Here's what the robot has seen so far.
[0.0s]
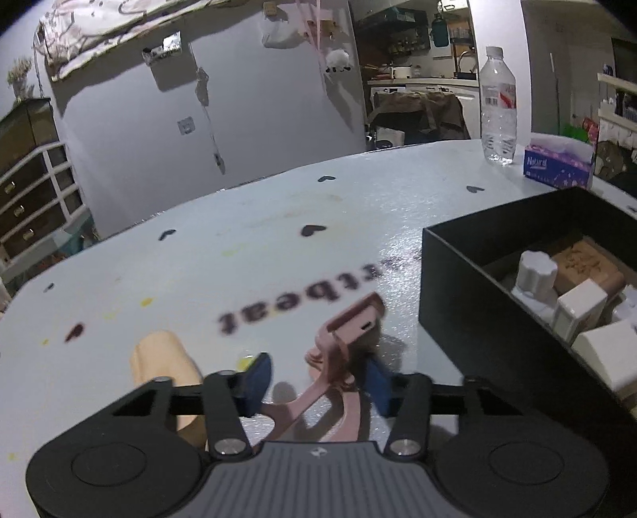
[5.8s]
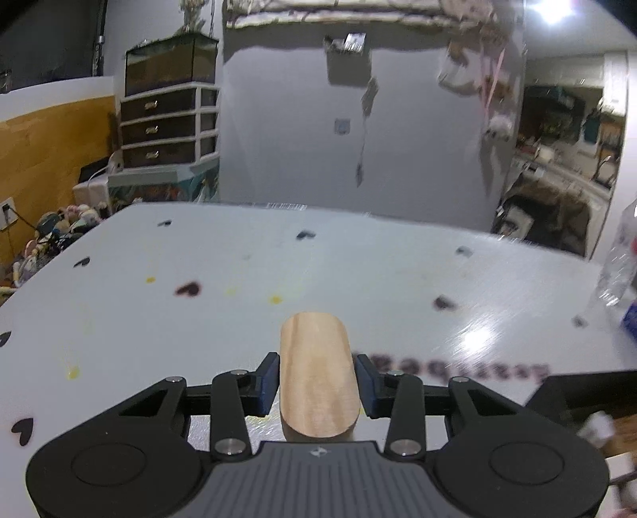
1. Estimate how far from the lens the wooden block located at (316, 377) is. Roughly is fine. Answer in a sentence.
From the lens, the wooden block located at (316, 377) is about 127 millimetres away.
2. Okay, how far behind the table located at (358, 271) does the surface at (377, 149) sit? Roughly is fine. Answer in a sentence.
Along the depth axis, the surface at (377, 149) lies beyond the table located at (358, 271) by 613 millimetres.
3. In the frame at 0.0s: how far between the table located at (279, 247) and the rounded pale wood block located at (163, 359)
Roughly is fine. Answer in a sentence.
The distance separating the table located at (279, 247) and the rounded pale wood block located at (163, 359) is roughly 170 millimetres.
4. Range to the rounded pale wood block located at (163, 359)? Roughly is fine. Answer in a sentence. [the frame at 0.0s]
The rounded pale wood block located at (163, 359) has a depth from the camera of 166 millimetres.
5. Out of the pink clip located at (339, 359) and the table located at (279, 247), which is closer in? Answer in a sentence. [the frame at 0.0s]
Of the pink clip located at (339, 359) and the table located at (279, 247), the shallower in depth is the pink clip.
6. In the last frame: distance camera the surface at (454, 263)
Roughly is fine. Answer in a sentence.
The distance between the lens and the surface at (454, 263) is 411 millimetres.
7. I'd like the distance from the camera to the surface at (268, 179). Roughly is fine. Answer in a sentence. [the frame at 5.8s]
The z-distance from the camera to the surface at (268, 179) is 1096 millimetres.
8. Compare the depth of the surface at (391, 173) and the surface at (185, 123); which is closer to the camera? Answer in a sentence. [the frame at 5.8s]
Looking at the surface at (391, 173) and the surface at (185, 123), the camera sits closer to the surface at (185, 123).
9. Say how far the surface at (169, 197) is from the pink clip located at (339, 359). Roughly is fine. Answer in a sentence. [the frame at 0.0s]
The direct distance between the surface at (169, 197) and the pink clip located at (339, 359) works out to 1081 millimetres.
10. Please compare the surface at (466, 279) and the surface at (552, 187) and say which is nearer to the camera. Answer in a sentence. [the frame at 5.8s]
Checking the surface at (466, 279) against the surface at (552, 187), the one with less depth is the surface at (466, 279).
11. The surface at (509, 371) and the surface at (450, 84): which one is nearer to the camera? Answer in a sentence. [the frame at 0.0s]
Depth-wise, of the surface at (509, 371) and the surface at (450, 84), the nearer is the surface at (509, 371).
